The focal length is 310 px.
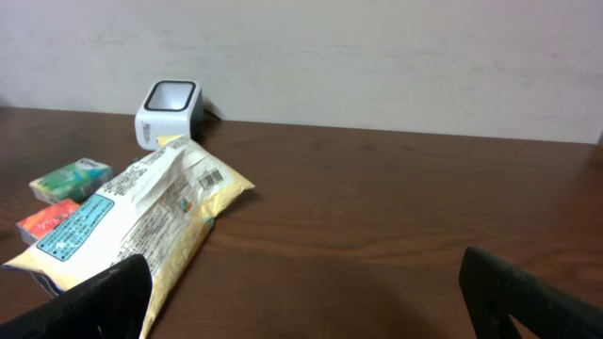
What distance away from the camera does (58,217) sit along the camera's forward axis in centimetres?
31.1

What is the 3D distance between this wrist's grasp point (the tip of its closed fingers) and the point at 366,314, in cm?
20.2

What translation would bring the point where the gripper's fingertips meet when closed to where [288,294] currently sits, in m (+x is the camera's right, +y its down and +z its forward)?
(-0.009, 0.081, 0.185)

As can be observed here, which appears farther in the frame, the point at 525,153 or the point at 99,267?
the point at 525,153

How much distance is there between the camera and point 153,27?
544mm

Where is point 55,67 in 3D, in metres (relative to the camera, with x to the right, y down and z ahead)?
(-0.481, -0.199, 0.597)

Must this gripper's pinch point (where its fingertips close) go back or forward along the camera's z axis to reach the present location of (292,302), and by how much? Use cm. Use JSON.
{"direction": "forward", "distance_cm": 17.7}

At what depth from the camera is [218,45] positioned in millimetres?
550

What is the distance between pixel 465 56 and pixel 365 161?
0.847ft

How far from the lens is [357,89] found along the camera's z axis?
57.0cm

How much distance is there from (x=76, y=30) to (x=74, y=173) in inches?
13.24

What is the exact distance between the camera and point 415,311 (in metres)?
0.268

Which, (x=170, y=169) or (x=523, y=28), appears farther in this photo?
(x=523, y=28)

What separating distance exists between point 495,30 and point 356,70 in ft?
0.759

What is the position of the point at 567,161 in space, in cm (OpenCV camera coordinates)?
(46.0, -1.1, 51.7)

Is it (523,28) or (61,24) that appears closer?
(523,28)

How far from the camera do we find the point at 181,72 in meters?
0.581

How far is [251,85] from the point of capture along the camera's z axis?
1.913 feet

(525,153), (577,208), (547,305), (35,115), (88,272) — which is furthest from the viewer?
(35,115)

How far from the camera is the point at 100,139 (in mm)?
537

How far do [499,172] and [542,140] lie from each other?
0.655 ft

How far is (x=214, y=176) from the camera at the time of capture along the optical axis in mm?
344

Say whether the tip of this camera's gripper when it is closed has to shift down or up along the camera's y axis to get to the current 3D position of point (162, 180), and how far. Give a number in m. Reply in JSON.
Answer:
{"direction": "up", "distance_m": 0.023}

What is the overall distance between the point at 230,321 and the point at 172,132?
32.5cm

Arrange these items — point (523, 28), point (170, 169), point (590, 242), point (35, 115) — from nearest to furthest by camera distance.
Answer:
point (170, 169)
point (590, 242)
point (523, 28)
point (35, 115)

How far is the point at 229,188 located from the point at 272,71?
0.981 feet

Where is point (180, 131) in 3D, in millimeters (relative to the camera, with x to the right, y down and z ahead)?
(-187, -58, 481)
